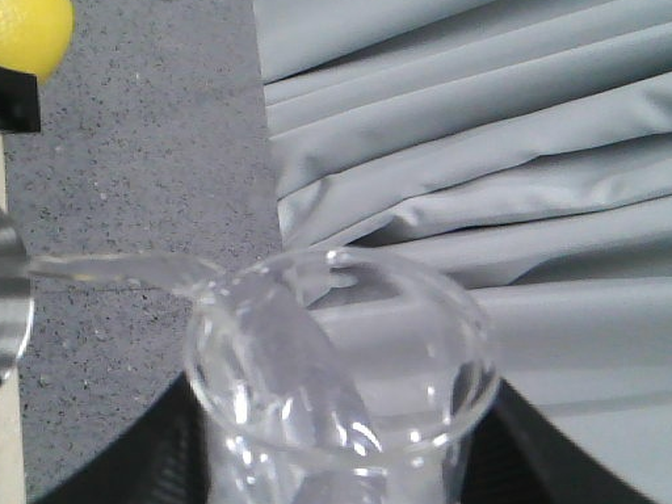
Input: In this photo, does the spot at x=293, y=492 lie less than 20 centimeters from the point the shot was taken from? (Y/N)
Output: Y.
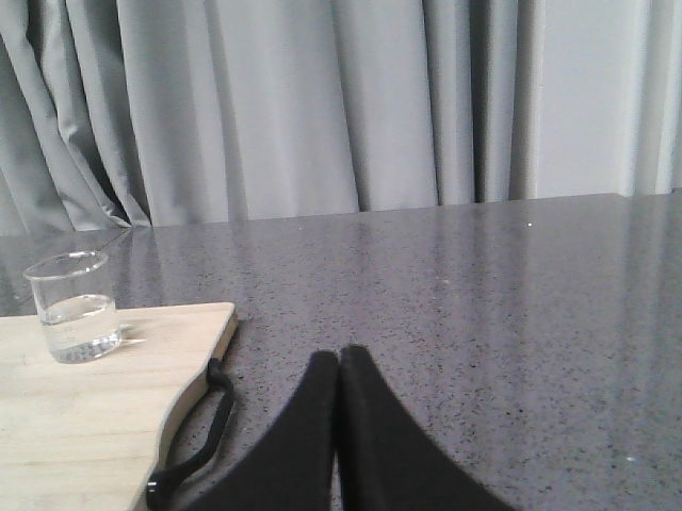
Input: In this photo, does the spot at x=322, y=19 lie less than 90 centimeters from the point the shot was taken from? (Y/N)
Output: Y.
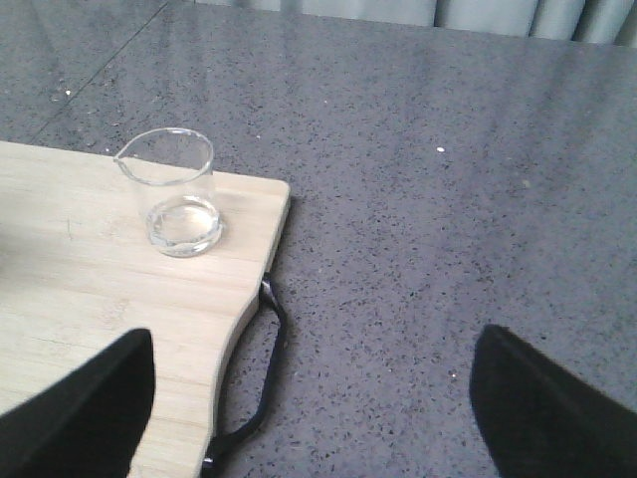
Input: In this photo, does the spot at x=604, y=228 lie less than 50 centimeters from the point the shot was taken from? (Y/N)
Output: Y.
